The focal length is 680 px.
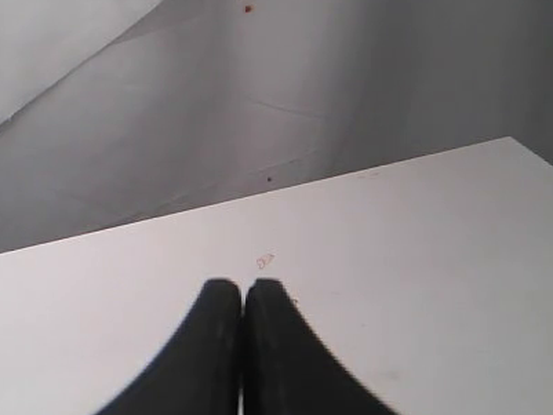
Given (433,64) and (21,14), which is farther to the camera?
(433,64)

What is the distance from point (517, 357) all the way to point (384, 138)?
62.6cm

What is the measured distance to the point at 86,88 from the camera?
35.27 inches

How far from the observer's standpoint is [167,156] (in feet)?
3.17

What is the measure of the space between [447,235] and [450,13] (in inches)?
19.85

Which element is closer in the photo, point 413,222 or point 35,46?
point 413,222

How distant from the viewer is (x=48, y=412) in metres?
0.45

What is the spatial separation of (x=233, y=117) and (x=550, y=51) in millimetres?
469

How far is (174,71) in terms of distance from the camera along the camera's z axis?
3.011ft

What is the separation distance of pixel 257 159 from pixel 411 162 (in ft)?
1.12

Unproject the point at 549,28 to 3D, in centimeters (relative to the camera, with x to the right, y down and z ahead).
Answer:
(38.8, -25.7, 99.2)

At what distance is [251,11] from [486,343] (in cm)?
60.5

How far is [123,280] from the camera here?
581 mm

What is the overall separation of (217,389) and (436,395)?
35.9 centimetres

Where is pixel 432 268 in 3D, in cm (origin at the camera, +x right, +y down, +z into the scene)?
(11.8, 4.6, 52.9)

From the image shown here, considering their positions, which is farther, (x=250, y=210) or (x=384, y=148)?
(x=384, y=148)

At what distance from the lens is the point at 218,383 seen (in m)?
0.08

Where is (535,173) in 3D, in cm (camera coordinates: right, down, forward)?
(23.6, -3.2, 63.9)

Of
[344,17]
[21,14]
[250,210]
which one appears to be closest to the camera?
[250,210]

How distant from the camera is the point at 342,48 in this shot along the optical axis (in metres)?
0.96

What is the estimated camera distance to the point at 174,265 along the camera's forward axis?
0.59 m

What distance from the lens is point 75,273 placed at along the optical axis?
1.987ft

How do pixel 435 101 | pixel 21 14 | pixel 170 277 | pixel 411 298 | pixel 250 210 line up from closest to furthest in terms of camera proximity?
pixel 411 298 < pixel 170 277 < pixel 250 210 < pixel 21 14 < pixel 435 101
